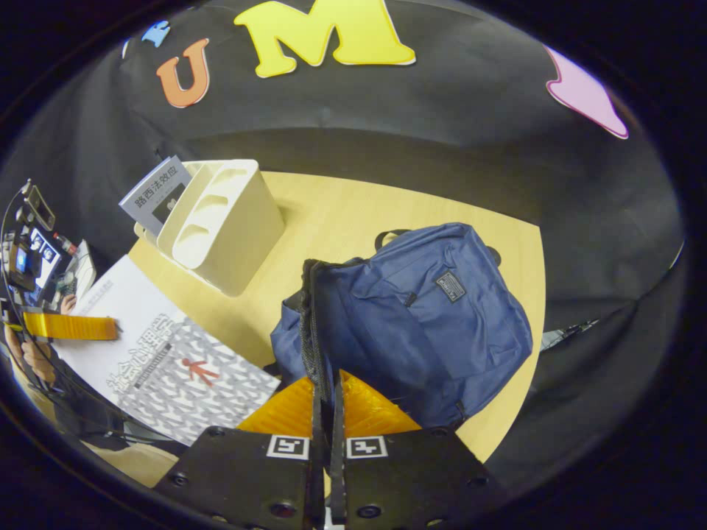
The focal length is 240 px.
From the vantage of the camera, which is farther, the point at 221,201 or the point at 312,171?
the point at 312,171

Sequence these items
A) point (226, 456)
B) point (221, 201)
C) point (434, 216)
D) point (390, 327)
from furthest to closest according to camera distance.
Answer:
point (434, 216), point (221, 201), point (390, 327), point (226, 456)

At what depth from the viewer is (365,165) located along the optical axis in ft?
1.739

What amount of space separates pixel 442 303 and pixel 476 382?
5.76 inches

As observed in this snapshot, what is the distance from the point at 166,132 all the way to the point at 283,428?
95.9 centimetres

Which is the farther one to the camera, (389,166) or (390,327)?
(389,166)

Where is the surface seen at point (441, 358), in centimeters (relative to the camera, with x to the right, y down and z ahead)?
(13.0, 14.5, 30.6)

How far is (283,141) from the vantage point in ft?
1.763

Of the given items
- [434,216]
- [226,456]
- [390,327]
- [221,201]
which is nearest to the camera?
[226,456]

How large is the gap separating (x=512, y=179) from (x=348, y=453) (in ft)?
1.743

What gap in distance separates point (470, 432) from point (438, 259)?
1.101 feet

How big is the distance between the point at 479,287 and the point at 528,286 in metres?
0.167

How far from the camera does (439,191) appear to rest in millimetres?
511

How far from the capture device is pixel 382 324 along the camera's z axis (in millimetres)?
315

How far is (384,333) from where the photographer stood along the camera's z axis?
0.308 meters

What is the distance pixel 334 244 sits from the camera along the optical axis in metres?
0.491

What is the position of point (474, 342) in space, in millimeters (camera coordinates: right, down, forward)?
(182, 122, 308)

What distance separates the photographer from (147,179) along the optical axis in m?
0.356

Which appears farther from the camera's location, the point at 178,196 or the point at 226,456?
the point at 178,196

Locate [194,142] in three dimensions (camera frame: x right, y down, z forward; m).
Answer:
(-0.484, -0.471, 0.560)

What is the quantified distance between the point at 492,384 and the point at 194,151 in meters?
0.999

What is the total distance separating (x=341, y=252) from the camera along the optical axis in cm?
47.8

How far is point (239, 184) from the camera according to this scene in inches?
15.39
